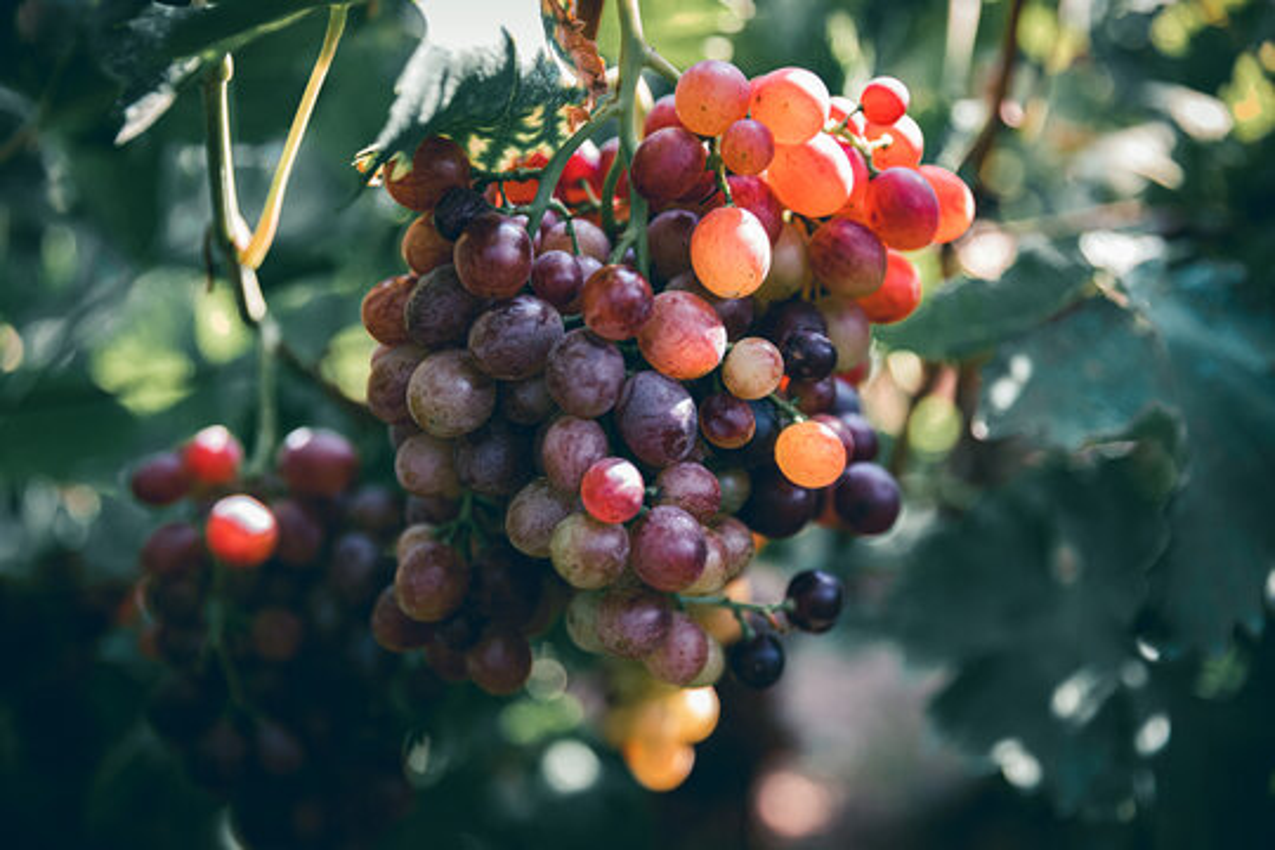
Question: Please work out how wide the bunch of grapes seen at column 645, row 374 is. Answer in a sentence.
Answer: It's about 132mm across.

Question: Can you estimate how wide the orange grape seen at column 730, row 251 actually is? Tell me briefly.
Answer: 18mm or so.

Question: Nearer to camera: the green leaf seen at column 992, row 303, or the orange grape seen at column 730, row 251? Answer in a sentence.
Answer: The orange grape is closer.

Question: Planning a pinch grasp: is the dark purple grape seen at column 657, row 419 narrower than the 34mm finger gap?
Answer: Yes.

